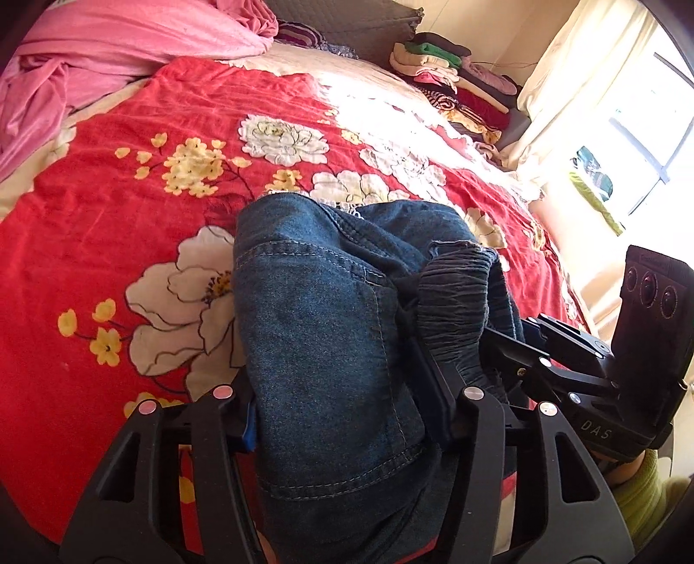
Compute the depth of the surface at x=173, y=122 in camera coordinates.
21.6 cm
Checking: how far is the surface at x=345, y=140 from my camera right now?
32.4 cm
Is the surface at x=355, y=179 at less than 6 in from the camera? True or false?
false
